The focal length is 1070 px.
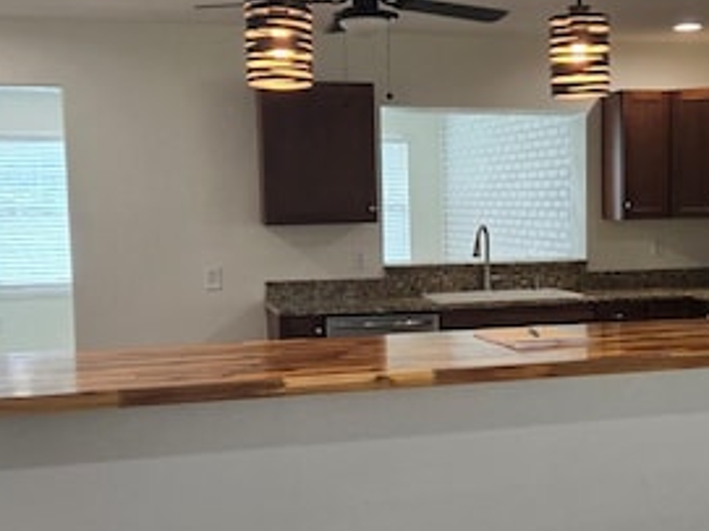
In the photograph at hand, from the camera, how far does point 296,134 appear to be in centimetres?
574

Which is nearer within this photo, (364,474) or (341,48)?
(364,474)

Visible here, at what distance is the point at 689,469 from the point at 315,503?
3.32 ft

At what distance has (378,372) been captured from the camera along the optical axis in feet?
8.05

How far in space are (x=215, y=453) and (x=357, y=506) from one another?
0.36 metres

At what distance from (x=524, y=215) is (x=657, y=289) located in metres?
1.30

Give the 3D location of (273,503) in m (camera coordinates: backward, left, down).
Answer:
(-2.60, 0.19, 0.57)

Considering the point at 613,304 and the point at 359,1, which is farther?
the point at 613,304

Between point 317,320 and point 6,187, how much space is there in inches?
131

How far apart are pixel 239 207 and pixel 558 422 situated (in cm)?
354

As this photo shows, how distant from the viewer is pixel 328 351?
2.80m

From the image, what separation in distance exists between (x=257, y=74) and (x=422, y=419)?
39.5 inches

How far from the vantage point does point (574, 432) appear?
2.73m

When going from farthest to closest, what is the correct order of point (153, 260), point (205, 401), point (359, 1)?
1. point (153, 260)
2. point (359, 1)
3. point (205, 401)

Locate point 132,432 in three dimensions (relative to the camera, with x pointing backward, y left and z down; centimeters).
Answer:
(-255, 50, 39)

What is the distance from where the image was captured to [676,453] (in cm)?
278

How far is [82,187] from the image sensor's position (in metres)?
5.86

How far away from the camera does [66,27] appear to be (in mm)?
5844

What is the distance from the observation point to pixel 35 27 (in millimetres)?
5819

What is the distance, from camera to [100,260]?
589 centimetres

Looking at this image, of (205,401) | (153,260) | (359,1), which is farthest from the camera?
(153,260)

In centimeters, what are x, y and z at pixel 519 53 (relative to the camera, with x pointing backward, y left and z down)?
(-618, -96, -123)

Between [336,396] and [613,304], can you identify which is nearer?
[336,396]
